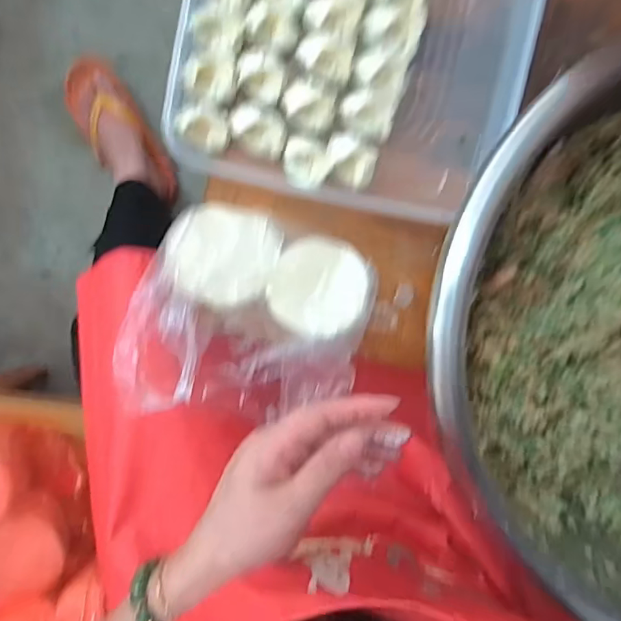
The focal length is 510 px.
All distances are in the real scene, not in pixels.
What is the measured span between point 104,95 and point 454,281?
0.718 metres

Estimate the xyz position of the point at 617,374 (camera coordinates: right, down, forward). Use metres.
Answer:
(0.222, 0.048, 0.412)

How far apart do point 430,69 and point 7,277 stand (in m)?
0.752

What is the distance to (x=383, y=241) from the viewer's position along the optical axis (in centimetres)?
42.9

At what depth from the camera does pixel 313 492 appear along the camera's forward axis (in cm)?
27.7

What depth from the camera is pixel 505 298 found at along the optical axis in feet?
1.323

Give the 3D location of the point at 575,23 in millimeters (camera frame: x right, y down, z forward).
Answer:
(206, -229, 446)

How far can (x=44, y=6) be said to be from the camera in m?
0.856

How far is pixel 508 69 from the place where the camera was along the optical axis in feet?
1.360

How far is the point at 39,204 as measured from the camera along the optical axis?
849 millimetres

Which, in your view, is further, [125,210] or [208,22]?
[125,210]

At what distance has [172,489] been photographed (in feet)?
1.366

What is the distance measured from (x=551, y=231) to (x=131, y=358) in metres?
0.300

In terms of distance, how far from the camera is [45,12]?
85.7 cm

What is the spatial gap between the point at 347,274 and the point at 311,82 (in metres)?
0.146

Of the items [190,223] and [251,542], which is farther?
[190,223]

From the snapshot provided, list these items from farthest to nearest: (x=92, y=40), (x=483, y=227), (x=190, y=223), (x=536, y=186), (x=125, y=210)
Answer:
(x=92, y=40), (x=125, y=210), (x=536, y=186), (x=190, y=223), (x=483, y=227)

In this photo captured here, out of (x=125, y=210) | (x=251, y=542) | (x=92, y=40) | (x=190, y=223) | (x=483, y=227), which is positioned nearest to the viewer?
(x=251, y=542)

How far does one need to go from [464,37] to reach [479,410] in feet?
0.952

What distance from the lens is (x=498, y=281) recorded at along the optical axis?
38.7 cm

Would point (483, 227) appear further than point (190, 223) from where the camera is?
No

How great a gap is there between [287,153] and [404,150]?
0.320 feet

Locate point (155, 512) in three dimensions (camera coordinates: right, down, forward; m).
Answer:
(-0.132, 0.170, 0.409)
